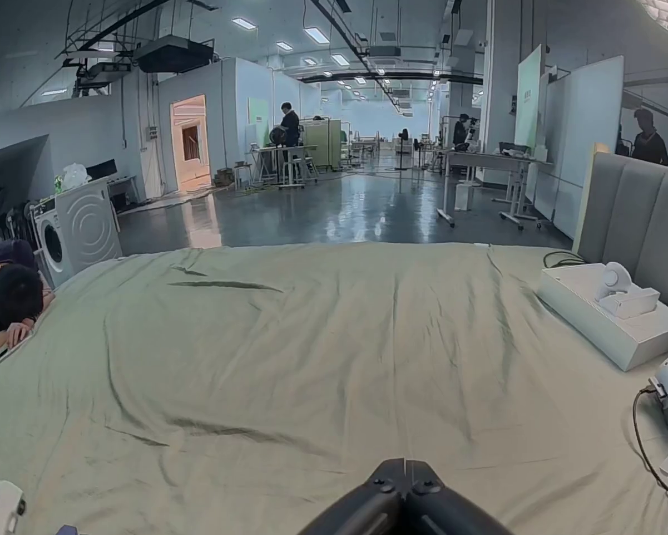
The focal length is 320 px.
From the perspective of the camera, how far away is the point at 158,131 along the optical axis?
264.60 inches

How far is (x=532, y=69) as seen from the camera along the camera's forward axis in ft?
9.741

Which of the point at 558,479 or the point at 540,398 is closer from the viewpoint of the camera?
the point at 558,479

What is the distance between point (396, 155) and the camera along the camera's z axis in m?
6.270

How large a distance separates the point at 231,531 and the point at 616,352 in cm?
61.8

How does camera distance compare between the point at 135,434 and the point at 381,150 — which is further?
the point at 381,150

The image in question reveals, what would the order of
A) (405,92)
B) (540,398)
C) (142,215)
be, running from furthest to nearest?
(405,92)
(142,215)
(540,398)

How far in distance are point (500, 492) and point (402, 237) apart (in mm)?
2584

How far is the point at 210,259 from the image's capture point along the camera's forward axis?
0.984m

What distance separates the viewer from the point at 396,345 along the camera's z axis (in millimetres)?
489

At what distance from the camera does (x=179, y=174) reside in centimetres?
707.9

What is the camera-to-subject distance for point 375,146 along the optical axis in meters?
6.260

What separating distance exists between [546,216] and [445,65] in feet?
15.484

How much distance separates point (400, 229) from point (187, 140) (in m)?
6.515

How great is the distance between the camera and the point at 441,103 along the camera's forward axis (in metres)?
5.999

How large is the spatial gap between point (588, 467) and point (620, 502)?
0.200 ft

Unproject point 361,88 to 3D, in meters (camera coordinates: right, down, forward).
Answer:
(0.406, -3.941, 6.355)

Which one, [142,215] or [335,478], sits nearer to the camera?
[335,478]

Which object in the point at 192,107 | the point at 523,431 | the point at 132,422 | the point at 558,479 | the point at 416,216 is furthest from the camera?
the point at 192,107

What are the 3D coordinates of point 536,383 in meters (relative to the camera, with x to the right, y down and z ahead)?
(0.288, 0.160, 0.366)

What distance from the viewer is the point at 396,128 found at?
632.4cm

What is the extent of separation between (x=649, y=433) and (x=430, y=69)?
766.9 centimetres

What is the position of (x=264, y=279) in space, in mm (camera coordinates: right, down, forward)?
(-172, 25, 783)
